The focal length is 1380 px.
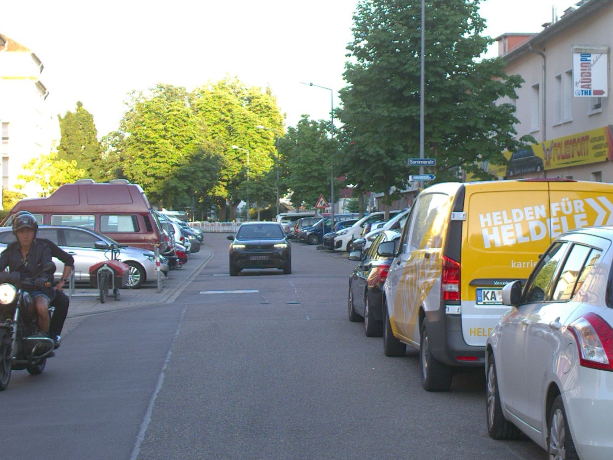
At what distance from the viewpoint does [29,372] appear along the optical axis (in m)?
13.3

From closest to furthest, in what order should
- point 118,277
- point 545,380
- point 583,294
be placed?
point 583,294 < point 545,380 < point 118,277

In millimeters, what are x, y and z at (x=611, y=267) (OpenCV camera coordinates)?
(1582, 194, 7146)

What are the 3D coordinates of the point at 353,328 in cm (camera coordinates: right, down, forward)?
(67, 138, 1956)

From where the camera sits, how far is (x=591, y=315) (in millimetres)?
7045

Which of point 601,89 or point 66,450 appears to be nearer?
point 66,450

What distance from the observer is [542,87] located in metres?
52.0

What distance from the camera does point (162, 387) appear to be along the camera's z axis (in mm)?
12465

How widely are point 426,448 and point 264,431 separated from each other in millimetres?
1306

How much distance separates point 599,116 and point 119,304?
895 inches

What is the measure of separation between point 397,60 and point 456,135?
10.8 feet

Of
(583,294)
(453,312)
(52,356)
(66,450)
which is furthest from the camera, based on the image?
(52,356)

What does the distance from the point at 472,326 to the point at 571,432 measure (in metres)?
4.16

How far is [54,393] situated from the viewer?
12.4 metres

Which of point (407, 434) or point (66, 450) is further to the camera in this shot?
point (407, 434)

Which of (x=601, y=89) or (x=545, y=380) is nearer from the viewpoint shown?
(x=545, y=380)

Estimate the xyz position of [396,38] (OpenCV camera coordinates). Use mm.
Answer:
(2731, -5764, 41747)

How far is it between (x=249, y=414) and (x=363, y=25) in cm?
3305

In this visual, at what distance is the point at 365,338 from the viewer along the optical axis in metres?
17.9

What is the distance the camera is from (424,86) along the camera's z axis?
41845mm

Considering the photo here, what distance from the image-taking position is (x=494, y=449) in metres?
9.24

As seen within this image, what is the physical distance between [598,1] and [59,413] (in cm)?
3936

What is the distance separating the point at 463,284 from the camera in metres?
11.4
